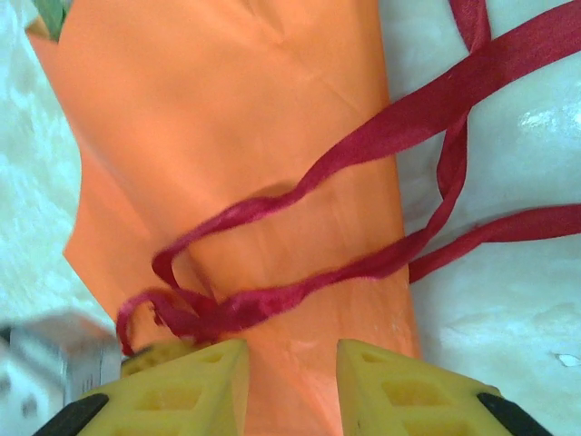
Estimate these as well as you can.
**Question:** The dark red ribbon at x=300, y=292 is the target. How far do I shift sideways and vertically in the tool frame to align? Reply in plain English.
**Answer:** The in-plane displacement from the gripper axis to the dark red ribbon at x=300, y=292 amounts to 0.4 cm to the right and 3.4 cm down.

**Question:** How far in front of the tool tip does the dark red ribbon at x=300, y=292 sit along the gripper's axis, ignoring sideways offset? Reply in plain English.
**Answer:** Measured along the approach axis, the fingertips are short of the dark red ribbon at x=300, y=292 by 7.3 cm.

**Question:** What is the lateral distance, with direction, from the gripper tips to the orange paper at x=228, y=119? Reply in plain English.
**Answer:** The left/right gap between the gripper fingers and the orange paper at x=228, y=119 measures 2.8 cm to the left.

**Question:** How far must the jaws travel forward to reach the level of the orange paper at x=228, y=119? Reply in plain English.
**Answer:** Looking down the gripper's axis, the fingertips are behind the orange paper at x=228, y=119 by 9.5 cm.

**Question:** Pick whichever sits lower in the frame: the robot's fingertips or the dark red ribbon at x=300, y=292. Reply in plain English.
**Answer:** In the frame, the robot's fingertips appear lower than the dark red ribbon at x=300, y=292.

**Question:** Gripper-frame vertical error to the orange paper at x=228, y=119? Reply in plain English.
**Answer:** The up/down move of the end effector in its own frame that lines it up with the orange paper at x=228, y=119 is 4.4 cm up.

